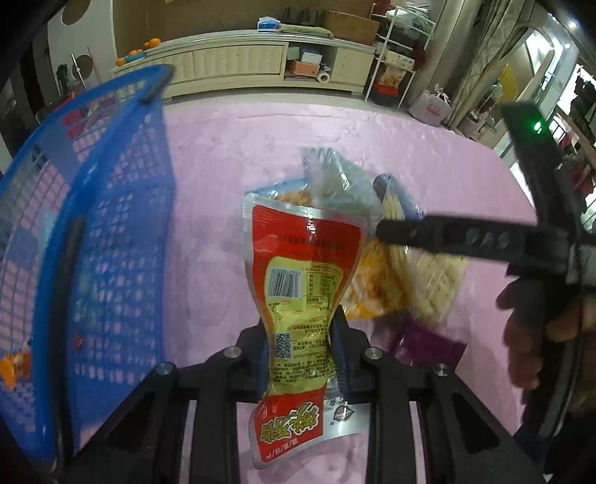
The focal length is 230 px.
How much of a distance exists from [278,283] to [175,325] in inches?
4.42

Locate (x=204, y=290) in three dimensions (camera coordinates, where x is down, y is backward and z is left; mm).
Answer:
(34, -171, 79)

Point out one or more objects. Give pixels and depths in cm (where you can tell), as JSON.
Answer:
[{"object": "pink quilted tablecloth", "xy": [231, 168], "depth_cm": 24.0}, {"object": "blue plastic mesh basket", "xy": [112, 209]}, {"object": "cream cabinet", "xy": [231, 60], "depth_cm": 93.5}]

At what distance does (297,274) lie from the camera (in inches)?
4.10

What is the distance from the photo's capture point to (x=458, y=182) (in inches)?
12.20

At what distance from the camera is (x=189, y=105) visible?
1.020m

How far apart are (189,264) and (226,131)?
19.9 centimetres

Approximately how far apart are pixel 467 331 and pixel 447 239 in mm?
175

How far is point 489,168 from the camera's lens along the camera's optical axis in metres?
0.377

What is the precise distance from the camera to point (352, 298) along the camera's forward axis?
0.529 ft

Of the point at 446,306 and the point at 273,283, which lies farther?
the point at 446,306

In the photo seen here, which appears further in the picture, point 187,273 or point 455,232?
point 187,273

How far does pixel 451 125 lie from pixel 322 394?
2082 mm

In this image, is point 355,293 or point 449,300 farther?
point 449,300

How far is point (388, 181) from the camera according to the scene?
0.744 feet

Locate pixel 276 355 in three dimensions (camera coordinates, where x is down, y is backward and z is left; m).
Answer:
(0.050, -0.099, 0.012)

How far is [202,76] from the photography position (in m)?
0.973

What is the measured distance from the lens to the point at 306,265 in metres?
0.105
